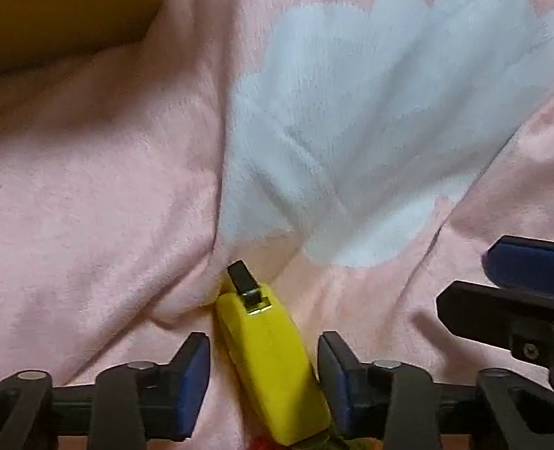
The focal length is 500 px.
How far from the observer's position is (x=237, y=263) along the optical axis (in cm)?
15.2

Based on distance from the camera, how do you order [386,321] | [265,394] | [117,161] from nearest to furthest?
1. [265,394]
2. [117,161]
3. [386,321]

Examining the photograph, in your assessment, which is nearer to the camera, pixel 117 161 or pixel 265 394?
pixel 265 394

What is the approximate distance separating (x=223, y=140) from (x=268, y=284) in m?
0.050

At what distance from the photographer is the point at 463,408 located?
0.289ft

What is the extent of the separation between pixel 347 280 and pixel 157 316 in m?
0.067

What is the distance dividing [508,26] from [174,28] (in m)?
0.120

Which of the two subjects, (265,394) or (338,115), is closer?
(265,394)

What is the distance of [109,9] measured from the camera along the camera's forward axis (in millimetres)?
143

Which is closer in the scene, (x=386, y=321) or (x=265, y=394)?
(x=265, y=394)

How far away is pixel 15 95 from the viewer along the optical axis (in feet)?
0.469

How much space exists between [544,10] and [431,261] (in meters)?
0.106

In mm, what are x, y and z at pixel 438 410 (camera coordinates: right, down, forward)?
(30, 34, 83)

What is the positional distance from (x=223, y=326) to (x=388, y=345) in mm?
59

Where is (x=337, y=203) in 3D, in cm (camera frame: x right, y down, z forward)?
(2.0, -0.7, 16.8)

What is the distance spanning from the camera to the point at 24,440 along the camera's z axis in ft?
0.217

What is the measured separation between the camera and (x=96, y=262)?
139 mm

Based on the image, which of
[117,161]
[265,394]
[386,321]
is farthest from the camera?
[386,321]

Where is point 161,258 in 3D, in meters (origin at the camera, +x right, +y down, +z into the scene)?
(-0.035, 0.010, 0.148)

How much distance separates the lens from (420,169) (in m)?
0.175

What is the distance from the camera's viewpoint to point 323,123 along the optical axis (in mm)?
155

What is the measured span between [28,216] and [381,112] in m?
0.116

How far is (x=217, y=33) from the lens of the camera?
6.27 inches
